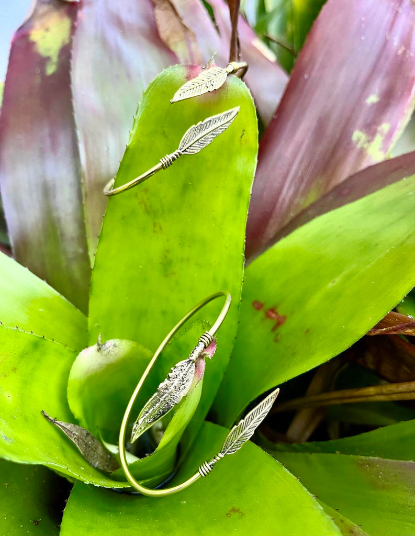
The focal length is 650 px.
From where the picture was taken, the curved brass wire @ (141, 382) is about 216 mm away.
Measured point to point, the curved brass wire @ (141, 382) and the feather charm @ (241, 432) are 38 mm apart.
The spot at pixel (256, 304) and the engraved feather detail @ (170, 391) are 66 mm apart.
The engraved feather detail @ (170, 391) lies at roughly 196 mm from the camera.
The z-distance from the camera to the feather charm @ (241, 432) is 201 mm.
Comparing how far the spot at pixel (141, 264) and the spot at pixel (7, 142) are from the camera, the nearer is the spot at pixel (141, 264).
